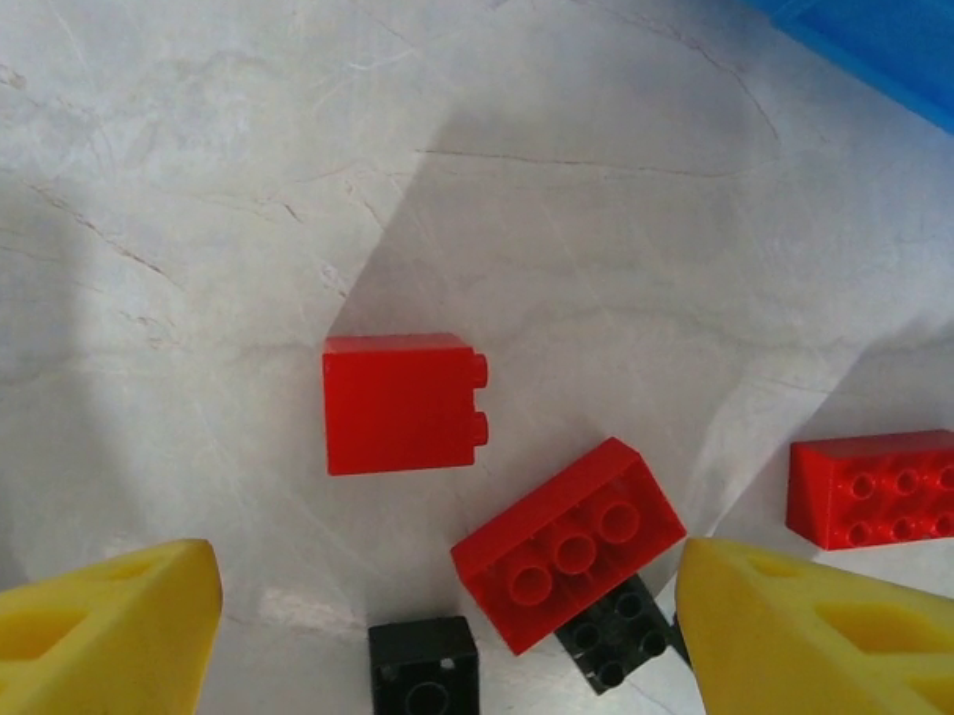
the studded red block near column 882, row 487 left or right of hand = right
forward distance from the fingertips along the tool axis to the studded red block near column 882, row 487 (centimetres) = 8.9
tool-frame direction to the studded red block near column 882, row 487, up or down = down
